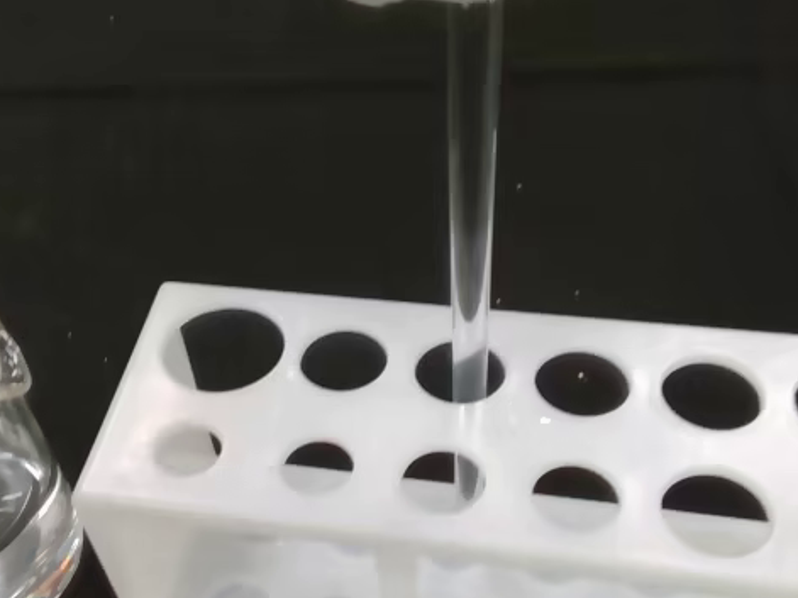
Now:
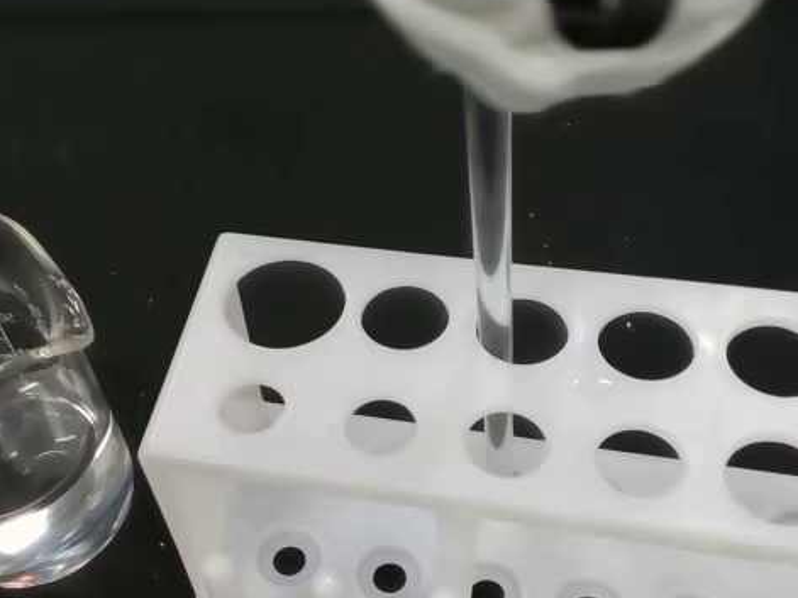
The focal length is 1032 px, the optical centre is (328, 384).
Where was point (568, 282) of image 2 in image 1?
[507, 323]
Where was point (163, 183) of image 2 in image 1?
[121, 246]
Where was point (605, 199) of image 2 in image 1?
[556, 253]
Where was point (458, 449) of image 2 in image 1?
[394, 487]
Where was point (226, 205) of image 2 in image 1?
[183, 266]
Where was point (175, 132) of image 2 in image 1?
[134, 197]
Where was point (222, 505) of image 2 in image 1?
[168, 557]
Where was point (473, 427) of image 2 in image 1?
[412, 467]
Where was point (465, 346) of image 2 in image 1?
[403, 387]
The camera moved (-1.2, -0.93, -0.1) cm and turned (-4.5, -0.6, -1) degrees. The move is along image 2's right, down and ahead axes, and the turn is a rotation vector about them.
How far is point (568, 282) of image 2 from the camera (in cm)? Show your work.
Same point in image 1: (507, 323)
Lens distortion: small
Corrected for the turn = (507, 323) rotated by (4.5, 0.6, 1) degrees = (521, 244)
Disparity in x = 521 − 568 = -47 px
Pixels from centre = 521 − 328 = 193 px
Depth = (focal length × move right − pixels from centre × move ahead) / disparity = (1032 × (-1.2) − 193 × (-0.1)) / (-47) = (-1238.4 − (-19.3)) / (-47) = -1219.1 / (-47) = 25.9 cm
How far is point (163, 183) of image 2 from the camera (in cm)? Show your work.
Same point in image 1: (121, 246)
Lens distortion: small
Corrected for the turn = (121, 246) rotated by (4.5, 0.6, 1) degrees = (133, 159)
Disparity in x = 133 − 163 = -30 px
Pixels from centre = 133 − 328 = -195 px
Depth = (focal length × move right − pixels from centre × move ahead) / disparity = (1032 × (-1.2) − (-195) × (-0.1)) / (-30) = (-1238.4 − 19.5) / (-30) = -1257.9 / (-30) = 41.9 cm
